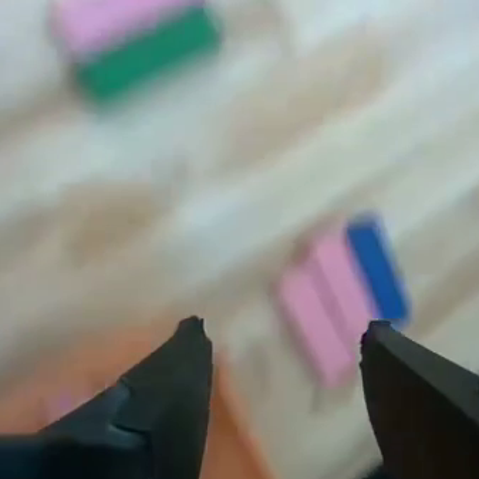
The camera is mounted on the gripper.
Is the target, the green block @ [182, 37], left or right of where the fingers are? left
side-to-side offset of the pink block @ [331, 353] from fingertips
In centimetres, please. right: 4.3
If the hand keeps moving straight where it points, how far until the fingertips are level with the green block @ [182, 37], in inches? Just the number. 5.9
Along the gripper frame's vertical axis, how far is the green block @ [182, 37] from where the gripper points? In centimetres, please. up: 8.1
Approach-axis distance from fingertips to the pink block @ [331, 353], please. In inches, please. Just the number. 6.1
